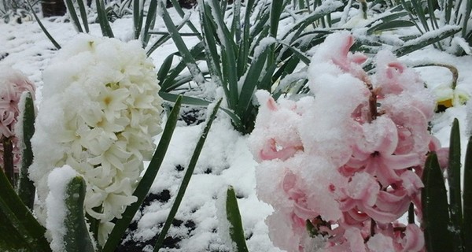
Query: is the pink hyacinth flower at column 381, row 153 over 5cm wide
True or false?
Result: false
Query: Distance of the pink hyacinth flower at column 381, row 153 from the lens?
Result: 36cm
